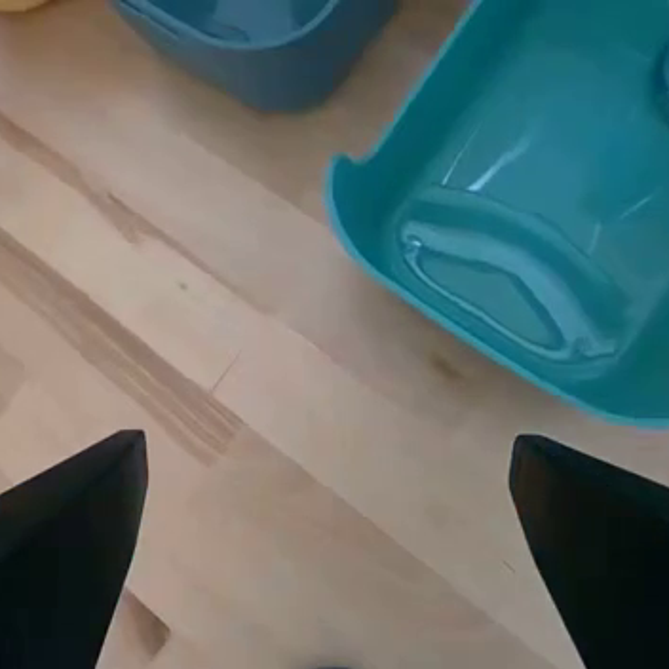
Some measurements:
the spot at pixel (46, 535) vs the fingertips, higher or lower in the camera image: lower
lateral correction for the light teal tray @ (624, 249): right
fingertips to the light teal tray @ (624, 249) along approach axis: 15.9 centimetres
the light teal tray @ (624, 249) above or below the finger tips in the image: above
